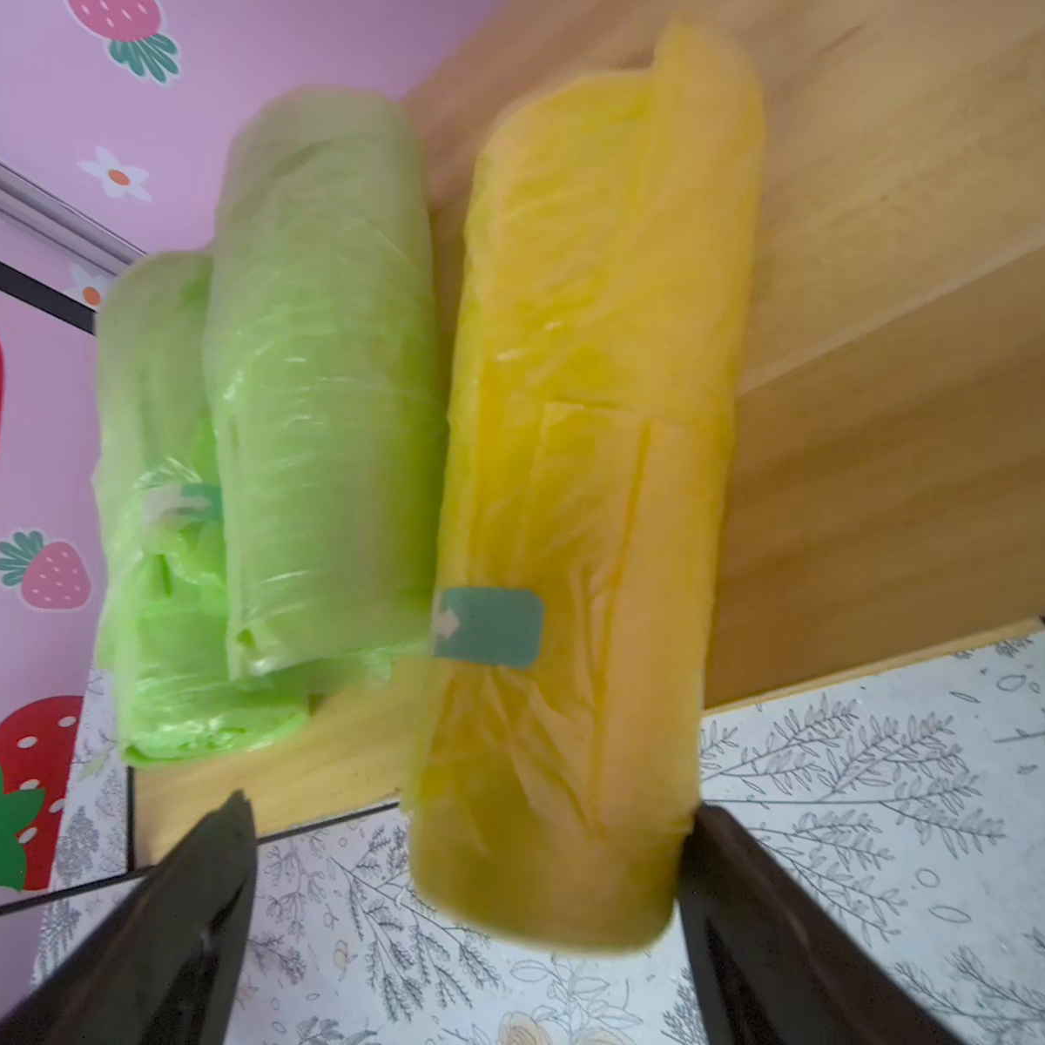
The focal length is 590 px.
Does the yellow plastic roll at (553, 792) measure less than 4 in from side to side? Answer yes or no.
Yes.
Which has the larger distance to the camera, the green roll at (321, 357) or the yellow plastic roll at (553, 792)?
green roll
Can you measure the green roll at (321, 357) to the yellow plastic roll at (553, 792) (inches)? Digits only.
3.7
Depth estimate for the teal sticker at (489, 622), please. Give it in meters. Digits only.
0.096
